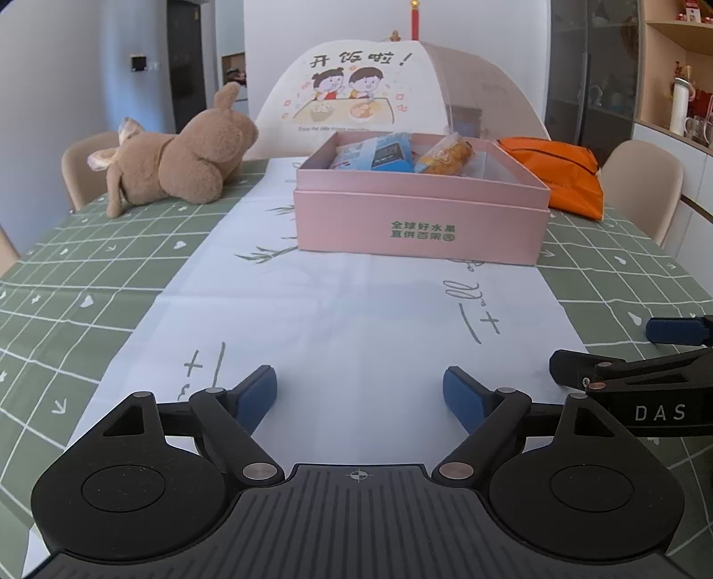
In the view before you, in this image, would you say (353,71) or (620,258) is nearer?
(620,258)

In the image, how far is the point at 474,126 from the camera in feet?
1.75

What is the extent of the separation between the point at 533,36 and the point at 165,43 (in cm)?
336.7

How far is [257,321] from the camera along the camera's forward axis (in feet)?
0.66

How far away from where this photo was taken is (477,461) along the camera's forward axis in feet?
0.20

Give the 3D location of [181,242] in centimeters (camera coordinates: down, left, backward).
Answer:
(-4.9, 17.5, -29.5)

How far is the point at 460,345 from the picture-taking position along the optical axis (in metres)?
0.18

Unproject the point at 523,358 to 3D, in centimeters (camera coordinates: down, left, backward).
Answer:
(3.9, -9.7, -17.3)

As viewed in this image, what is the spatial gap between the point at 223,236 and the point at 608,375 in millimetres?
316

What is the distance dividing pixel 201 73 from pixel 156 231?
13.719 feet

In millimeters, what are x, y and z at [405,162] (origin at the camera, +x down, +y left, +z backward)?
(-108, -40, -260)

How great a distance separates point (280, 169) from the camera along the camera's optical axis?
1.526ft

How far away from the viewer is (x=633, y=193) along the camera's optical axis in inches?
33.52

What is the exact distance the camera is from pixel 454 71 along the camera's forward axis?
52.9cm

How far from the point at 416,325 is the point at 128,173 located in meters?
0.41

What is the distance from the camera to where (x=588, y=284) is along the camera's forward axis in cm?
23.2

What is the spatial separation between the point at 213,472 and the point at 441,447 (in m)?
0.11

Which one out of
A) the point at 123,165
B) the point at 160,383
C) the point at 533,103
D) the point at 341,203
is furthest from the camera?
the point at 533,103

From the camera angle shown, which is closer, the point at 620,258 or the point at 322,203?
the point at 322,203

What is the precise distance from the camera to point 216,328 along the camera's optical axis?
0.20m

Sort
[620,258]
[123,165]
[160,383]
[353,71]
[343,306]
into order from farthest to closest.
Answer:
[353,71] > [123,165] > [620,258] > [343,306] > [160,383]

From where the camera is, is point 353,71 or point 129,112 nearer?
point 353,71

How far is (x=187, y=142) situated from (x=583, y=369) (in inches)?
17.49
